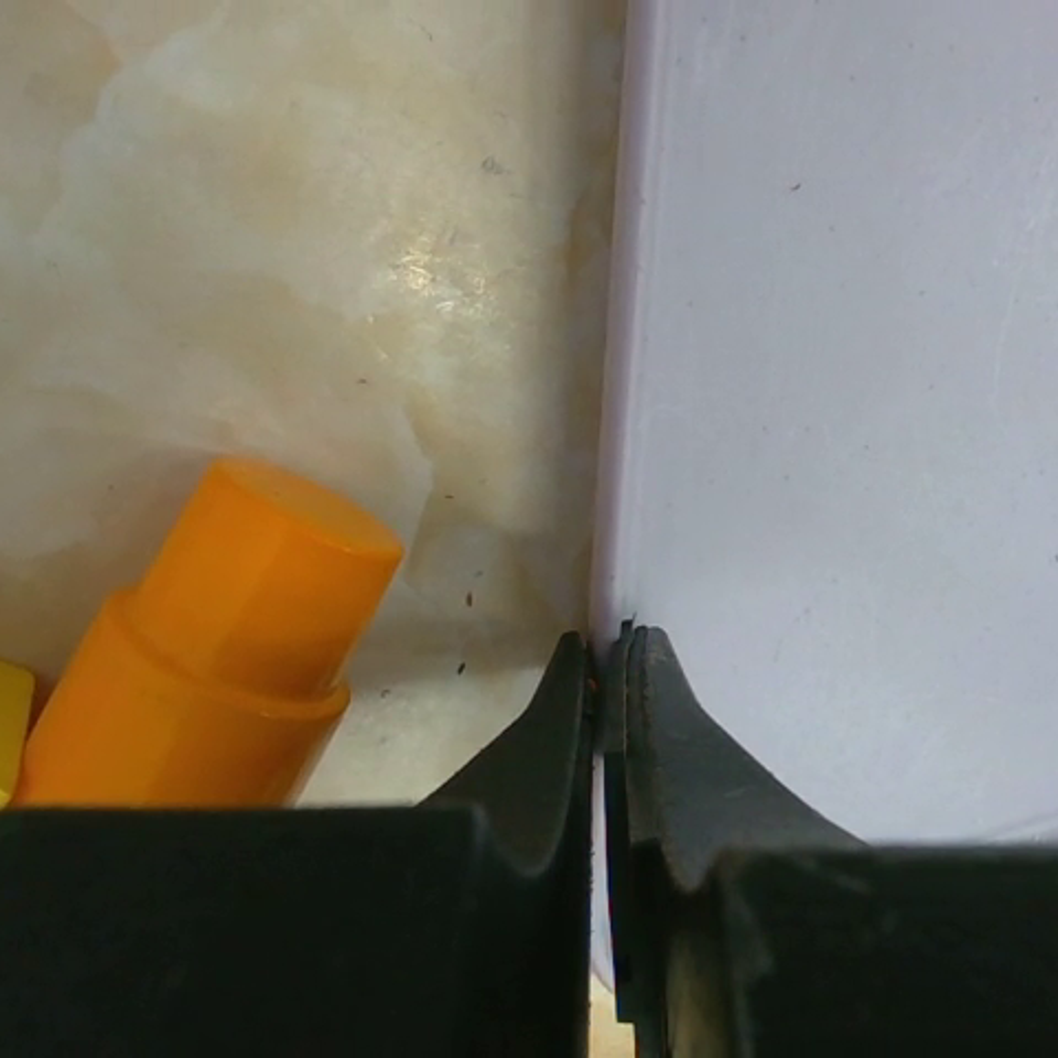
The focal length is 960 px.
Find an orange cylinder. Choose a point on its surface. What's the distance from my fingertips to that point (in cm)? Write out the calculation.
Where the fingertips would meet: at (619, 653), depth ≈ 14.9 cm
Orange cylinder: at (192, 715), depth ≈ 10.5 cm
Forward = object depth − fingertip depth = 10.5 − 14.9 = -4.4 cm
Right of the fingertips ≈ -4.7 cm
Down from the fingertips ≈ 0.1 cm
Distance = √(forward² + right² + down²) = √((-4.4)² + (-4.7)² + 0.1²) = 6.4 cm
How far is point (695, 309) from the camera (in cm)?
13.7
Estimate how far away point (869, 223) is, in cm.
14.2
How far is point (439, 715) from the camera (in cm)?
15.0
